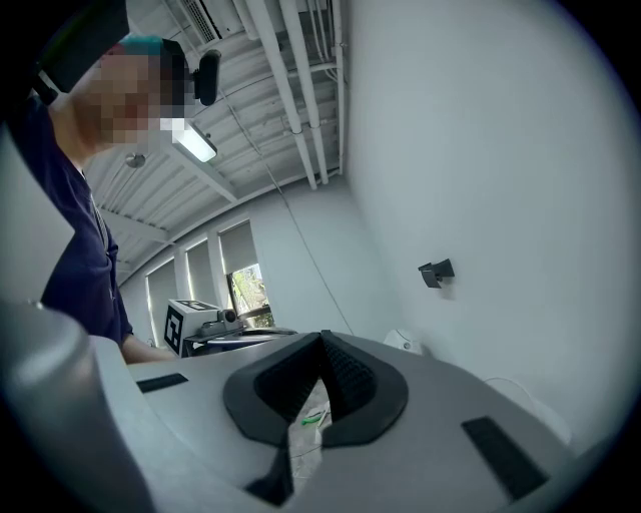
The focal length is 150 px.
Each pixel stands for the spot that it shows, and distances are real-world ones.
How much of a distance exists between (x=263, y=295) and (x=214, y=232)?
1.391 m

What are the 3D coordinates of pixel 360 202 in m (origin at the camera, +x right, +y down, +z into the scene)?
(0.496, -0.700, 1.820)

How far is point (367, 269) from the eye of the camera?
71.87 inches

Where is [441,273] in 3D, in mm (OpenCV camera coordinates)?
(630, 80, 666)

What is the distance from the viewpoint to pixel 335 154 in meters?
1.869

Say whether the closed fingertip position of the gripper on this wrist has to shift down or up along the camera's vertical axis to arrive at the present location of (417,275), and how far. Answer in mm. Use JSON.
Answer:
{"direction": "down", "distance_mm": 78}

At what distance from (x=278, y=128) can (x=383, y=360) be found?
2014 millimetres

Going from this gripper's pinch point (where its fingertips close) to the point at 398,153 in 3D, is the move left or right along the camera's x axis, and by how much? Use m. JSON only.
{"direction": "right", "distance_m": 0.462}

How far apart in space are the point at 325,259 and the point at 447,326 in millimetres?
1460

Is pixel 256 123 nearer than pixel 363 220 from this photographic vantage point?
Yes

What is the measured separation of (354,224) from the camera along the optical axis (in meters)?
1.933

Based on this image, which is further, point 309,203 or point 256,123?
point 309,203

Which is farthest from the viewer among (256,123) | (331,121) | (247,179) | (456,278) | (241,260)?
(241,260)

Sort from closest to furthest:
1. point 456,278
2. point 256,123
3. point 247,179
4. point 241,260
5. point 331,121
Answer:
point 456,278, point 256,123, point 331,121, point 247,179, point 241,260

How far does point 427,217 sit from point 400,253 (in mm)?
536

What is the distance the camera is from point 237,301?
2292mm

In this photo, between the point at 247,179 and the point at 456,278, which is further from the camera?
the point at 247,179

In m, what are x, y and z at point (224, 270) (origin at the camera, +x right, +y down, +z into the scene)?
(-1.600, 0.203, 2.253)

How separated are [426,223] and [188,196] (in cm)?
277.9

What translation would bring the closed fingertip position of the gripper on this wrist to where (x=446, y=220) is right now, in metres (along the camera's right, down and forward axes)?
(0.602, -0.229, 0.479)

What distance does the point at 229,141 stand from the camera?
1266 millimetres

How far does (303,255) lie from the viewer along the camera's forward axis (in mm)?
1964

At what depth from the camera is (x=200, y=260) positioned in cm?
223.6

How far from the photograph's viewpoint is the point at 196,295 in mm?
2159

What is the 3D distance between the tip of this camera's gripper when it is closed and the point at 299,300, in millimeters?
1871

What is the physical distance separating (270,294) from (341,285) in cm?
94.3

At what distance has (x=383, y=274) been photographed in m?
1.780
